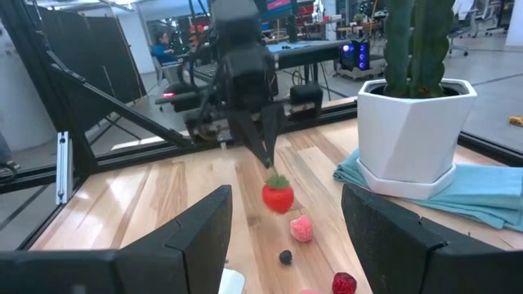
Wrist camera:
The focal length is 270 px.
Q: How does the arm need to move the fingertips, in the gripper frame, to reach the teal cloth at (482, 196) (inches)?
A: It's 10.1 inches right, 4.4 inches down and 7.2 inches forward.
